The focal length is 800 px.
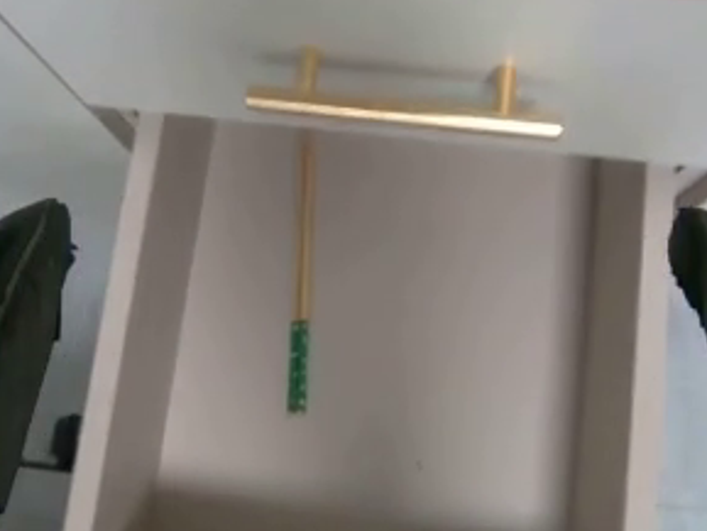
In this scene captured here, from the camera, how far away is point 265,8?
0.338m

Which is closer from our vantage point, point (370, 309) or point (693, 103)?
point (693, 103)

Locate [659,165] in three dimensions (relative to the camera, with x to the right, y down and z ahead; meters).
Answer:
(0.193, -0.064, 0.518)

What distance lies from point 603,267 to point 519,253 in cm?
7.0

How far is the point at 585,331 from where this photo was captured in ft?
2.051

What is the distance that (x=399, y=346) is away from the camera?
63.5 centimetres

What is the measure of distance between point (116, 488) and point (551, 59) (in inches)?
14.90

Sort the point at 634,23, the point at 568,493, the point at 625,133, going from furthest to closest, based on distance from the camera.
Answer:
the point at 568,493
the point at 625,133
the point at 634,23

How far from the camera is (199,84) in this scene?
0.435 m

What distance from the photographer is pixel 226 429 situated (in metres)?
0.632

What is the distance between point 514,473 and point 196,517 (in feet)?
0.811

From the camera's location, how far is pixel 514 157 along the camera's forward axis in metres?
0.655

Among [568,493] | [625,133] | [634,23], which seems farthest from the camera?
[568,493]

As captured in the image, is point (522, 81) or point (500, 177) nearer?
point (522, 81)

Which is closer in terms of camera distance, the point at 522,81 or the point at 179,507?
the point at 522,81

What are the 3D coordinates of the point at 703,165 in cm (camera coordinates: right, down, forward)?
(20.3, -5.9, 47.5)

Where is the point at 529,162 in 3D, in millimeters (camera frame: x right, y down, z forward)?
(141, -83, 654)

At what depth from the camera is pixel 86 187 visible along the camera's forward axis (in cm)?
69.4

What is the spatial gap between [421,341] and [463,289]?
0.052 metres

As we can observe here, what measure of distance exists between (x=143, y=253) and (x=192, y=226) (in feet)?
0.363

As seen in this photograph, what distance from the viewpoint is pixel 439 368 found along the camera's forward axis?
0.632m

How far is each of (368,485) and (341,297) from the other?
0.147m

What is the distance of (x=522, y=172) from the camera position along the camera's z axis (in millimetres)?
653
